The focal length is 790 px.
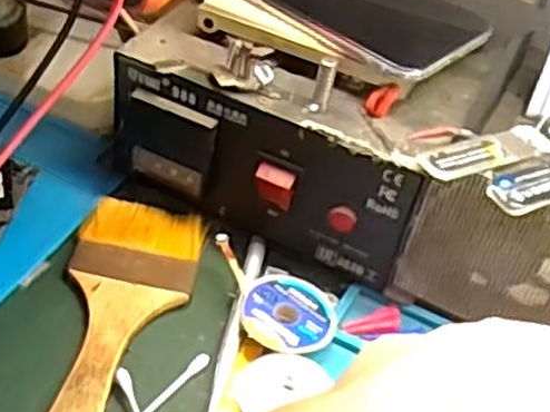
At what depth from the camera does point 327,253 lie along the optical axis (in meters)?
0.397

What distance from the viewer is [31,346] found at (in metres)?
0.351

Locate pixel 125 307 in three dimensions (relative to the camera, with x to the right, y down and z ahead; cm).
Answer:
(-7.1, 4.9, 37.2)

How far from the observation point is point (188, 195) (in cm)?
40.6

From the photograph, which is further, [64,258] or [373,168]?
[64,258]

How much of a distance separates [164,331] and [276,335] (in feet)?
0.172

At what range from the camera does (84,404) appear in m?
0.332

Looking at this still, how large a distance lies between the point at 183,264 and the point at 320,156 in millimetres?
91

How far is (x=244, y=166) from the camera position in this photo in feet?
1.293

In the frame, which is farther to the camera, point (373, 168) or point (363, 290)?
point (363, 290)

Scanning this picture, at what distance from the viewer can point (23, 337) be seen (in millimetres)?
354

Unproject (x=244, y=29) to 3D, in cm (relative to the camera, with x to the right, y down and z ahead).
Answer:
(-1.6, -8.8, 39.5)

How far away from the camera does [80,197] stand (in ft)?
1.398

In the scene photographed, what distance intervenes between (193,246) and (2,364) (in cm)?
11.4

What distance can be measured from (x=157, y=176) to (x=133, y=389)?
0.387ft

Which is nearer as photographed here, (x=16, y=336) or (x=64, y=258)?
(x=16, y=336)

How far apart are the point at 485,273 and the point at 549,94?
7.66 inches

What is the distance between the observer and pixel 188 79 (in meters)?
0.380

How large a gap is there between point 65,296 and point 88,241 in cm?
3.7

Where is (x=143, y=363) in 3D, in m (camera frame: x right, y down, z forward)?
(-0.059, 0.071, 0.353)

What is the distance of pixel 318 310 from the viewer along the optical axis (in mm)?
380
